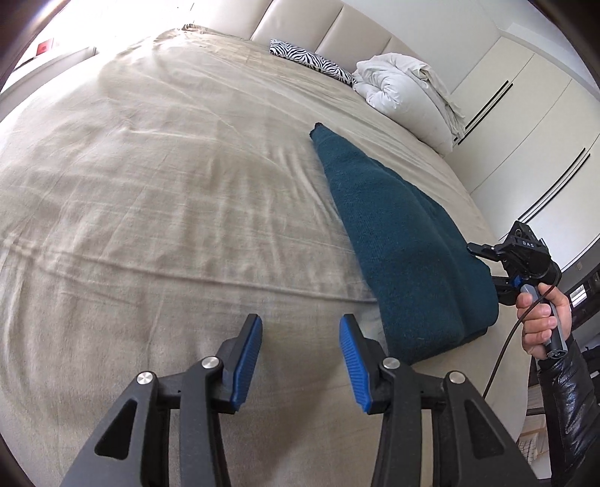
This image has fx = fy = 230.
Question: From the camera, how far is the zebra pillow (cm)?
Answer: 100.5

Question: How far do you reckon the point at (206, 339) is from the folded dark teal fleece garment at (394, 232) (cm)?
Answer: 16.3

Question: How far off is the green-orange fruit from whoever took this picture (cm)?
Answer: Not in this picture

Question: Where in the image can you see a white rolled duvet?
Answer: (409, 101)

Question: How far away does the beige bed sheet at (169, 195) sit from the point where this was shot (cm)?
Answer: 13.9

